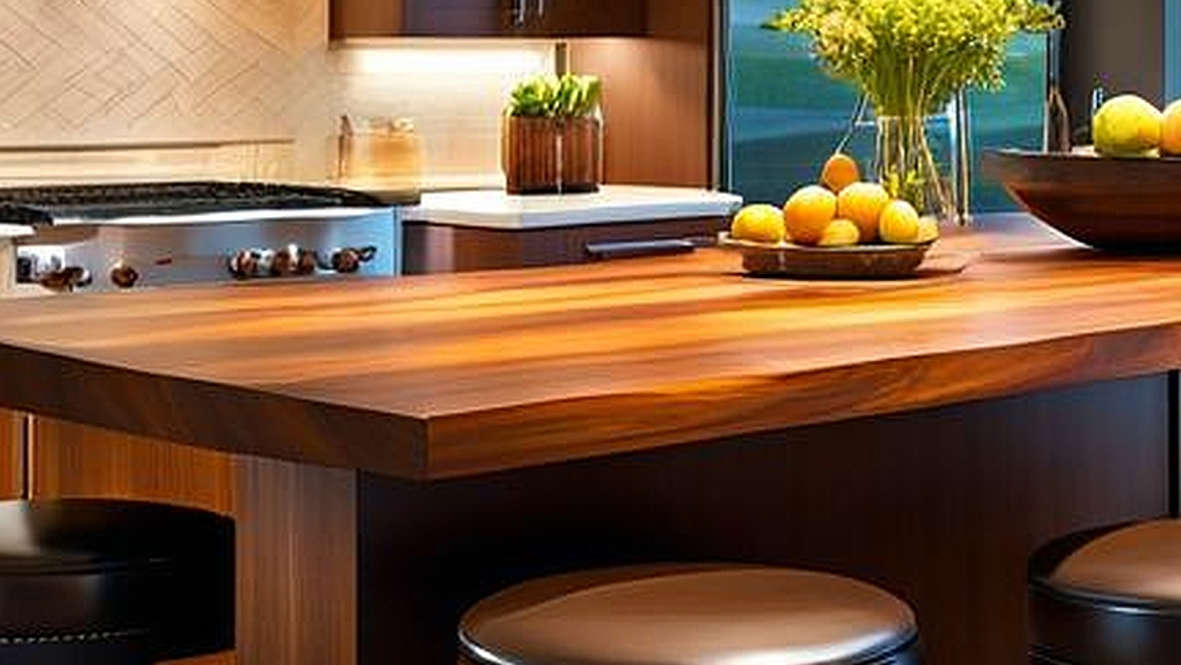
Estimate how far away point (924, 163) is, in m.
3.717
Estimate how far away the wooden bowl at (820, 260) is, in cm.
357.0
